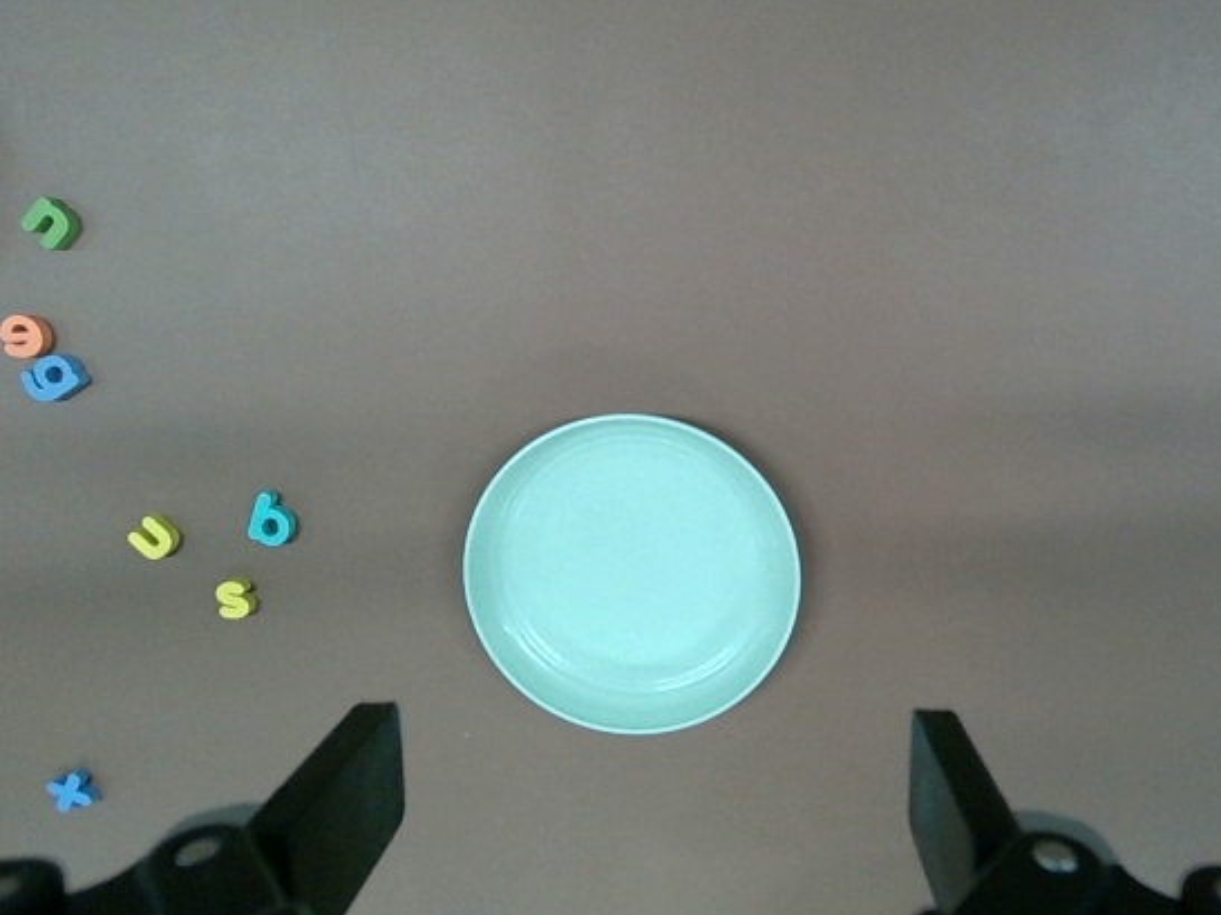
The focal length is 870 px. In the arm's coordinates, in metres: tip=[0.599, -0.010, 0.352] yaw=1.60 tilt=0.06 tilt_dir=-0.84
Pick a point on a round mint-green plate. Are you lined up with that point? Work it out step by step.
Round mint-green plate: at (633, 573)
Spot straight below the gripper: (726, 420)
Gap right in the image: about -0.057 m
Gap up in the image: about -0.093 m
Image right, in the arm's axes = (cos(yaw), sin(yaw)) = (cos(1.60), sin(1.60)) = (-0.029, 1.000)
Image up, in the arm's axes = (-sin(yaw), cos(yaw)) = (-1.000, -0.029)
Move = gap right * image right + gap up * image up = -0.057 * (-0.029, 1.000) + (-0.093) * (-1.000, -0.029) = (0.095, -0.054) m
New position = tip + move = (0.599, -0.010) + (0.095, -0.054) = (0.694, -0.064) m
Distance to move = sqrt(0.095^2 + (-0.054)^2) = 0.109 m
Lined up (within 0.02 m)? 0.109 >= 0.02, so no
